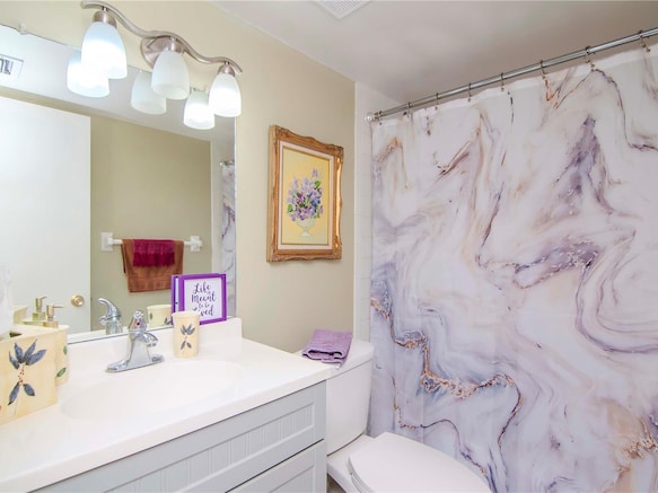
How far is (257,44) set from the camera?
1460mm

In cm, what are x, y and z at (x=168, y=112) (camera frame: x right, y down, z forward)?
(-59, -49, 125)

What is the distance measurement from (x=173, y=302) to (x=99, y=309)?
0.22m

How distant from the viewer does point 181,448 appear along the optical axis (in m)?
0.72

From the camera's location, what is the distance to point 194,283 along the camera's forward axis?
1270mm

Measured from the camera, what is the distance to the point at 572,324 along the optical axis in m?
1.33

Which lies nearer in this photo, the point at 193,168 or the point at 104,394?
the point at 104,394

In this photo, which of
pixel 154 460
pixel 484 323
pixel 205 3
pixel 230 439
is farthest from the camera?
pixel 484 323

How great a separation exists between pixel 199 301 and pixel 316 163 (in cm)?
87

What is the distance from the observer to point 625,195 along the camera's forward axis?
1.22m

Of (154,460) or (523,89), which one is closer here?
(154,460)

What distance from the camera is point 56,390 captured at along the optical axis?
861 millimetres

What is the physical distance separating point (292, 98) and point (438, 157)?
76 centimetres

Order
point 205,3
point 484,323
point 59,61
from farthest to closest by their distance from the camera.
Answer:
point 484,323 → point 205,3 → point 59,61

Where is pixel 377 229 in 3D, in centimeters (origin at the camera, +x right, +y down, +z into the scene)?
(27, -9, 193)

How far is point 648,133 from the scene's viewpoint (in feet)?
3.90

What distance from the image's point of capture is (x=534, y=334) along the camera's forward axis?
142cm

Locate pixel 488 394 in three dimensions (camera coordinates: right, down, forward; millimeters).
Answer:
(715, 665, 1545)

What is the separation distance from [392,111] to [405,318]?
3.64ft

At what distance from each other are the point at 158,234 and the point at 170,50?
0.63 metres

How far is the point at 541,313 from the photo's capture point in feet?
4.57

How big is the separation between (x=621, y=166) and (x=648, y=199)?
141mm
